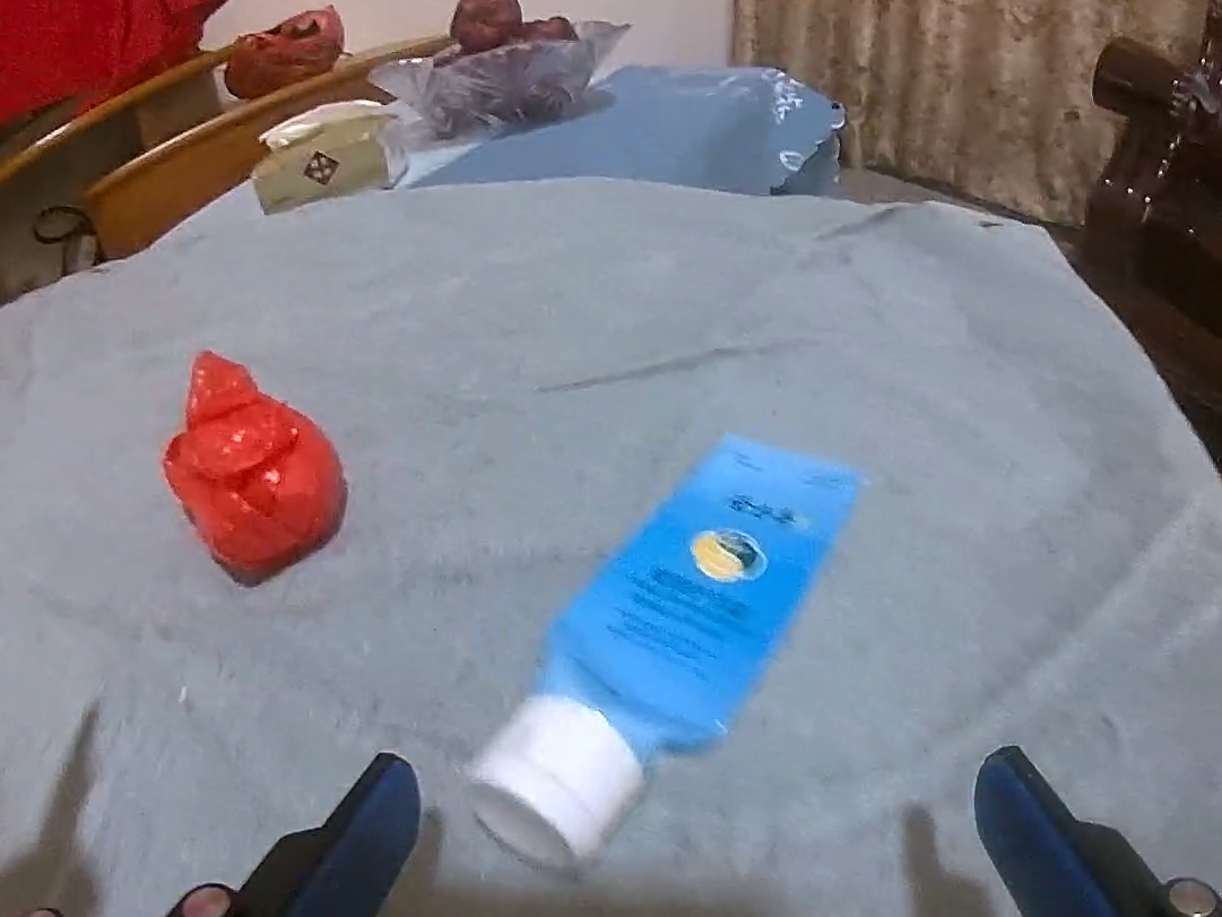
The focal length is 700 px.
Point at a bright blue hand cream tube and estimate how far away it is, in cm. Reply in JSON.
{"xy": [655, 656], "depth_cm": 15.3}
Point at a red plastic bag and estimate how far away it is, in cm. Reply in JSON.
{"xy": [253, 473], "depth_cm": 17.0}
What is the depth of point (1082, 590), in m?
0.16
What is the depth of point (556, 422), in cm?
22.4
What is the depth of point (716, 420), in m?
0.22
